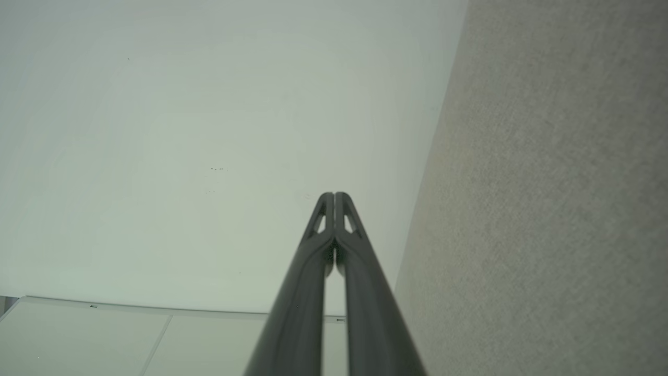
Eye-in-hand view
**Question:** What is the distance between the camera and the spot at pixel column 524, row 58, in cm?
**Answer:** 19.4cm

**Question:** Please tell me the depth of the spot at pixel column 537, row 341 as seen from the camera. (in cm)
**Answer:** 17.4cm

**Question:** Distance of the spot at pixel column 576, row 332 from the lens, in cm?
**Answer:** 14.6cm

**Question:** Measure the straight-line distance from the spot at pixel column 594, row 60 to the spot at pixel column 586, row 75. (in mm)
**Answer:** 9mm

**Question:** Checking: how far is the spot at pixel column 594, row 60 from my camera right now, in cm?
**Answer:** 13.8cm

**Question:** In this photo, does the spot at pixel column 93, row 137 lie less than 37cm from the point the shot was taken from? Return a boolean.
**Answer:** false

